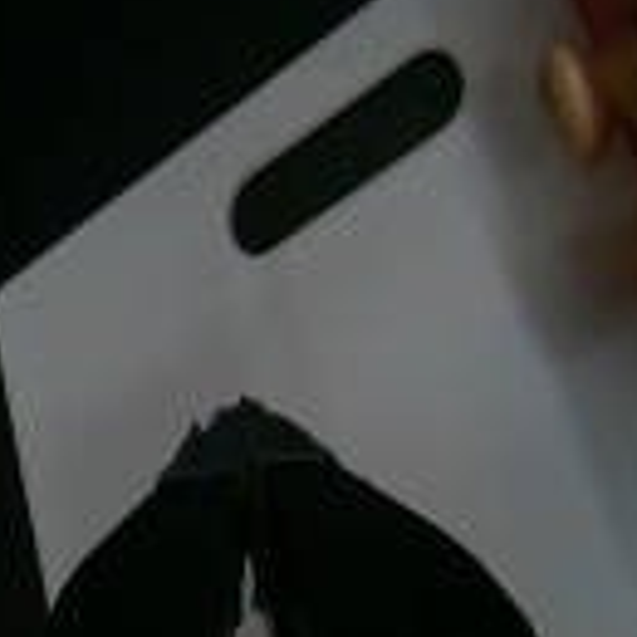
<question>What's the range from the camera to pixel (17, 330), in m?</question>
<answer>0.292</answer>
<question>What's the range from the camera to the white mat at (311, 320), in m?</question>
<answer>0.253</answer>
<question>What's the range from the camera to pixel (80, 472), in m?</question>
<answer>0.268</answer>
<question>What's the range from the camera to pixel (164, 213), in m?</question>
<answer>0.283</answer>
